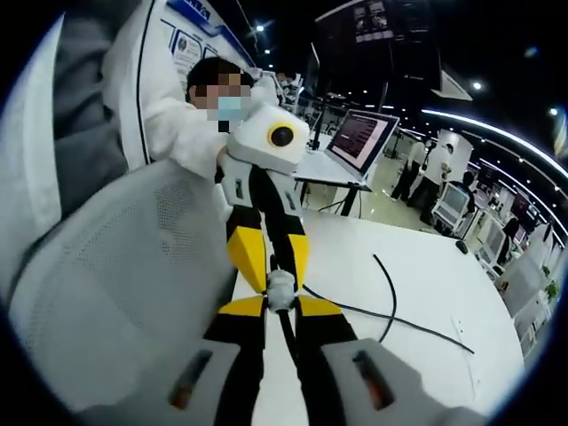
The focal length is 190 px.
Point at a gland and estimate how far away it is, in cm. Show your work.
Position in the image: (280, 289)
Opposite edges: (266, 292), (294, 288)
Apparent span = √((294 - 266)² + (292 - 288)²) = 28 px
Real span ≈ 1.9 cm
Distance from the camera = focal length × real span / apparent span = 190 × 1.9 / 28 = 12.9 cm
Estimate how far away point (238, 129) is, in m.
0.16
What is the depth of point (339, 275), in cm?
40.7
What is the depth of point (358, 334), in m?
0.28
